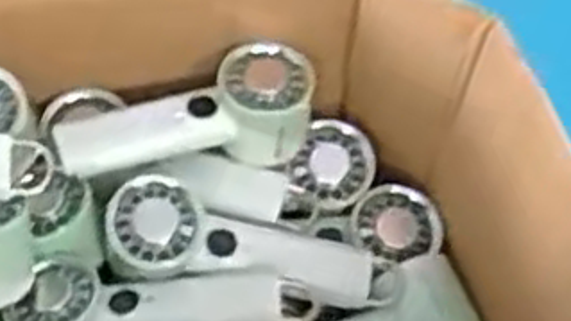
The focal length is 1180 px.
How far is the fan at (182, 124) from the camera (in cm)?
81.8
